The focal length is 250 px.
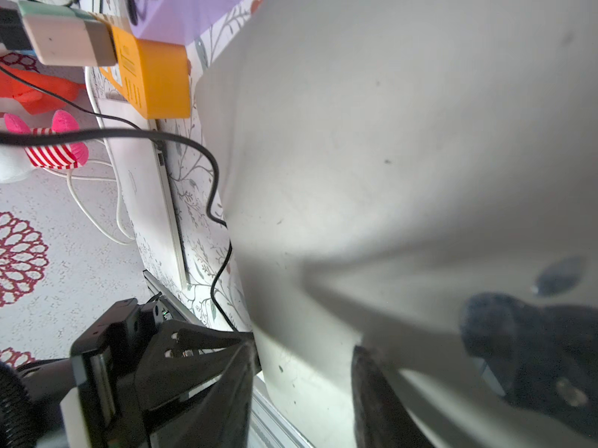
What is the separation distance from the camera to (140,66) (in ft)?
0.53

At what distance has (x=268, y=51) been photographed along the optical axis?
94mm

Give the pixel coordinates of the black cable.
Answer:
[215, 182]

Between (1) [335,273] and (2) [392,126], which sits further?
(1) [335,273]

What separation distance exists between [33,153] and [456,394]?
2.318ft

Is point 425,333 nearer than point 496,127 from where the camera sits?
No

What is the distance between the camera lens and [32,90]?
50.0 cm

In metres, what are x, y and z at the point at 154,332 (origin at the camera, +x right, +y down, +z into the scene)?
(-0.098, 0.068, 0.172)

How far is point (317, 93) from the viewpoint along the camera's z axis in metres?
0.08

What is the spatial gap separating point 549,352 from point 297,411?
142 millimetres

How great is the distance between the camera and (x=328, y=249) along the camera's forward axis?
0.10 metres

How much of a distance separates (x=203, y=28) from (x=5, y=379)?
21.8 centimetres

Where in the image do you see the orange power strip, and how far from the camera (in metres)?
[156, 85], 0.172 metres

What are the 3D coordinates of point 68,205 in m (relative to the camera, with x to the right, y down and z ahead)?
(-0.550, -0.042, 0.604)

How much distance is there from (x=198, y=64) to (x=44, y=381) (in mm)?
203

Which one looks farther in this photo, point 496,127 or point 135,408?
point 135,408

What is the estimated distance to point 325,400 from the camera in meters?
0.13

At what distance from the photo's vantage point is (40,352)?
24.70 inches

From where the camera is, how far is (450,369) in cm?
7.4
